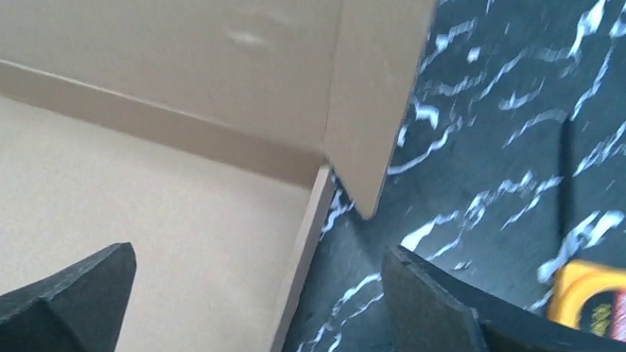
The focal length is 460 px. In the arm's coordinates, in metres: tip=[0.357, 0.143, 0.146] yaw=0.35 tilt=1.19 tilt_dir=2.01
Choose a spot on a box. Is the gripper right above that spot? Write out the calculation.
Box: pixel (141, 88)
Going straight down, the gripper lands at: (298, 284)
Error right in the picture ≈ -0.077 m
Error up in the picture ≈ 0.103 m
Picture right, in the arm's axes = (cos(yaw), sin(yaw)) = (cos(0.35), sin(0.35)) = (0.939, 0.343)
Picture up, in the arm's axes = (-sin(yaw), cos(yaw)) = (-0.343, 0.939)
Move = error right × picture right + error up × picture up = -0.077 × (0.939, 0.343) + 0.103 × (-0.343, 0.939) = (-0.108, 0.070) m
Goal = tip + move = (0.357, 0.143) + (-0.108, 0.070) = (0.249, 0.213) m
Length of the move = √((-0.108)² + 0.070²) = 0.129 m
Lined up (within 0.02 m)? 0.129 ≥ 0.02, so no
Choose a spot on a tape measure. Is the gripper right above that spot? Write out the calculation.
Tape measure: pixel (610, 303)
Going straight down, the gripper lands at: (298, 284)
Error right in the picture ≈ 0.145 m
Error up in the picture ≈ -0.012 m
Picture right, in the arm's axes = (cos(yaw), sin(yaw)) = (cos(0.35), sin(0.35)) = (0.939, 0.343)
Picture up, in the arm's axes = (-sin(yaw), cos(yaw)) = (-0.343, 0.939)
Move = error right × picture right + error up × picture up = 0.145 × (0.939, 0.343) + (-0.012) × (-0.343, 0.939) = (0.140, 0.038) m
Goal = tip + move = (0.357, 0.143) + (0.140, 0.038) = (0.497, 0.181) m
Length of the move = √(0.140² + 0.038²) = 0.145 m
Lined up (within 0.02 m)? 0.145 ≥ 0.02, so no
